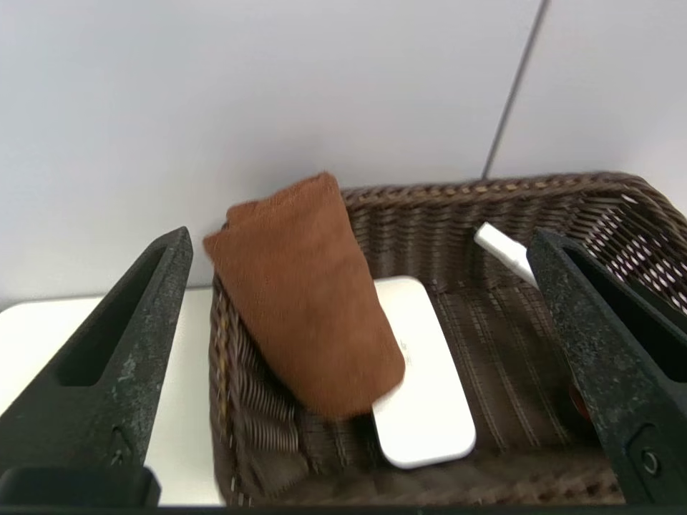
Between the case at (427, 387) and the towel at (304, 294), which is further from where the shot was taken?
the case

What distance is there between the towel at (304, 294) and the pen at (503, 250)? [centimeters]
14.5 cm

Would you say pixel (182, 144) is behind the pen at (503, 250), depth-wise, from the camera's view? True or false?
false

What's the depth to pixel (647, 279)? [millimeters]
319 mm

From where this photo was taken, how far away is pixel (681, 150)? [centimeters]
32.0 cm

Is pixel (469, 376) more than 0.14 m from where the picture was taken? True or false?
true

